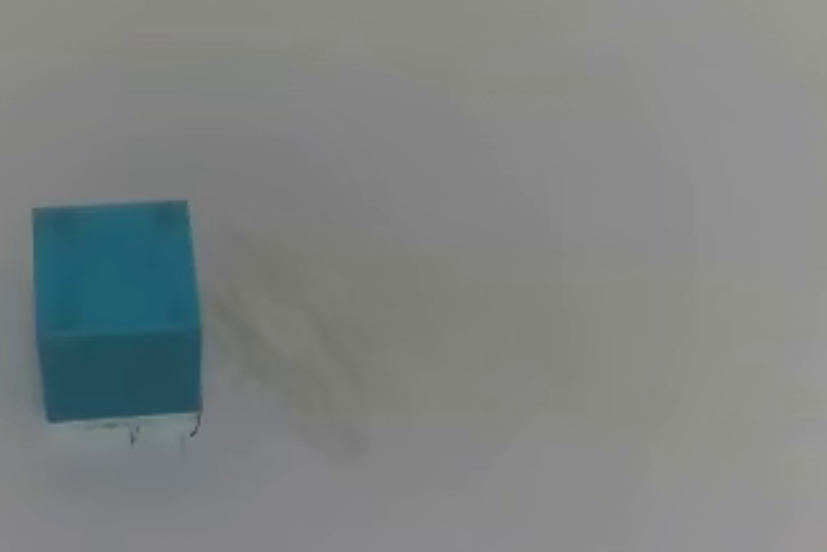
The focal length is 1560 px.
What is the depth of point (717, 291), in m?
0.42
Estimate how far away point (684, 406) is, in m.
0.40
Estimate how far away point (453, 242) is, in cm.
42.9
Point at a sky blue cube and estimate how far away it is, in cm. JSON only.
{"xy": [116, 276], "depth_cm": 36.8}
